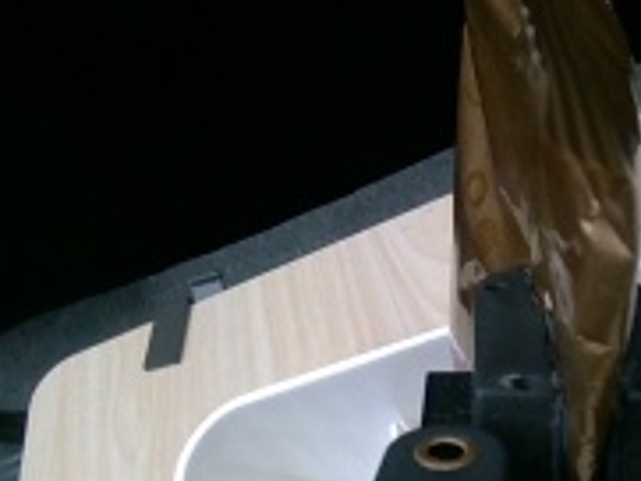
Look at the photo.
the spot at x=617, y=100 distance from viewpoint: 0.071 m
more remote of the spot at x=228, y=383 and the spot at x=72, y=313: the spot at x=72, y=313
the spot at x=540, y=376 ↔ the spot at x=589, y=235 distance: 0.016 m
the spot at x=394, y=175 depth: 1.273 m
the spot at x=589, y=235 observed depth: 0.072 m
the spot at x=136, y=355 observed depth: 0.456 m
